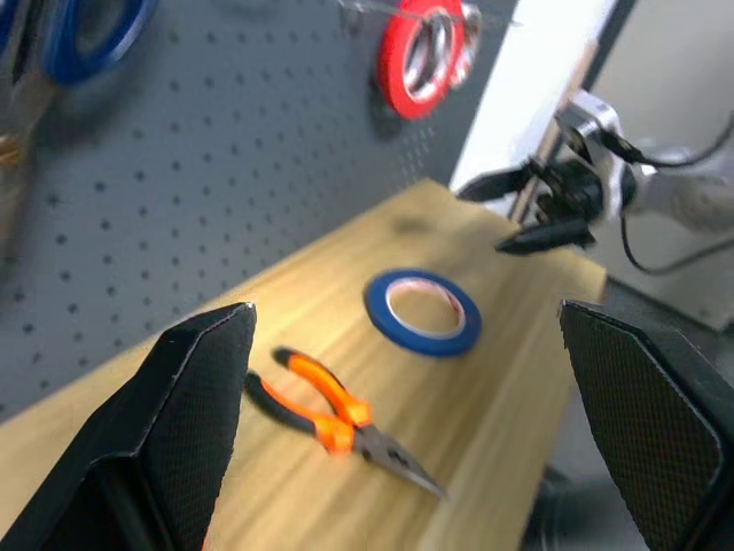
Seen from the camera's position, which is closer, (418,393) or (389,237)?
(418,393)

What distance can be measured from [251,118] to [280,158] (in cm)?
5.3

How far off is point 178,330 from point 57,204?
19.8 cm

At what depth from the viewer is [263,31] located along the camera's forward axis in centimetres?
28.0

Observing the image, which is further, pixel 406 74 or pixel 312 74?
pixel 406 74

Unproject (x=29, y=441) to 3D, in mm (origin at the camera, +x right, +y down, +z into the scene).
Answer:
(-200, 97, 267)

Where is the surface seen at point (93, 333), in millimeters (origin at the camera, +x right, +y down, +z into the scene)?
(-177, 35, 293)

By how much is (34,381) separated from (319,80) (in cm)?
28.5

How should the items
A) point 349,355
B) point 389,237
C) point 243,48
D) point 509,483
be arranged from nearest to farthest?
point 243,48 < point 509,483 < point 349,355 < point 389,237

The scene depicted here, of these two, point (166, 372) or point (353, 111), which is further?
point (353, 111)

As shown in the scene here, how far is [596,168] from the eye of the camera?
395mm

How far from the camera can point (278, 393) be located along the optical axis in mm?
336

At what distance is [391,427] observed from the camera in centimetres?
33.7

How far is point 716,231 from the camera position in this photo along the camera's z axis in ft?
1.34

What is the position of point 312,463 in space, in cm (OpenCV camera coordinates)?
(-3.5, 12.3, 30.1)

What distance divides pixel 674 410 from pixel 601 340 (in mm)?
22

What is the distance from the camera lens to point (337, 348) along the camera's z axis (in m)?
0.38

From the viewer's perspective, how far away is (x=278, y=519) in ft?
0.88

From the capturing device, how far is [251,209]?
1.197 feet

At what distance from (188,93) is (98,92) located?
5.6 cm

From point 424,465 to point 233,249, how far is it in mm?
224

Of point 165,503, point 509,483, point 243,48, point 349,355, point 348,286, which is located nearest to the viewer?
point 165,503

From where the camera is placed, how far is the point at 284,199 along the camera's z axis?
0.40 metres
